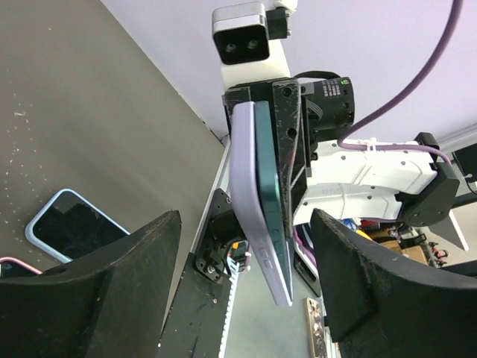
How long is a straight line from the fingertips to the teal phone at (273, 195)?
28 millimeters
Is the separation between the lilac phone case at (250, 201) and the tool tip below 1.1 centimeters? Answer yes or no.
no
